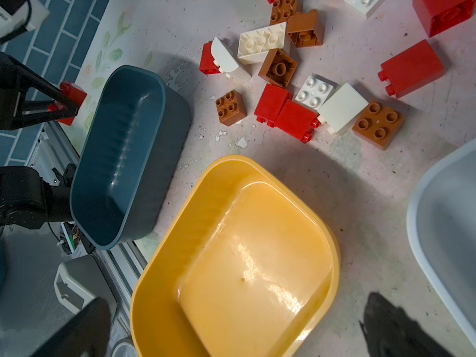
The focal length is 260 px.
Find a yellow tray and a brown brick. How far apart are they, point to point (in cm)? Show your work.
Yellow tray: at (234, 293), depth ≈ 30.7 cm
Brown brick: at (229, 105), depth ≈ 33.1 cm
Gap in the image plane ≈ 21.1 cm
Depth gap = 33.1 - 30.7 = 2.4 cm
Distance = sqrt(gap in the image plane^2 + depth gap^2) = sqrt(21.1^2 + 2.4^2) = 21.2 cm
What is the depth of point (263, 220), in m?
0.301
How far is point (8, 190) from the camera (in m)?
0.382
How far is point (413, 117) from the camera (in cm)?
23.9
